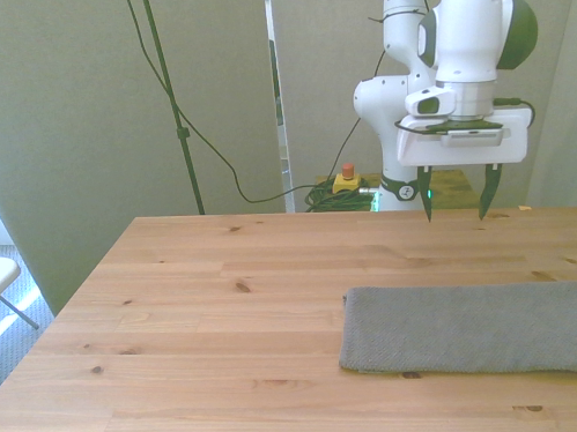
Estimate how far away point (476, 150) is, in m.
0.68
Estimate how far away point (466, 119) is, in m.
0.64
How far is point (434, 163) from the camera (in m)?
0.70
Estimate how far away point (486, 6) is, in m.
0.57
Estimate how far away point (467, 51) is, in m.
0.60
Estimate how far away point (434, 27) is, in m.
0.64
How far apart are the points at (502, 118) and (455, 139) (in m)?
0.07
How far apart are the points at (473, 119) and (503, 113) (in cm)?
5.0
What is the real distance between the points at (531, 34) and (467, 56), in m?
0.15
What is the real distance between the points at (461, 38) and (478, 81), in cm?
6.3
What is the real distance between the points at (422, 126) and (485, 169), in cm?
13.1
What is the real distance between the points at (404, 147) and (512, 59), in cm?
21.9
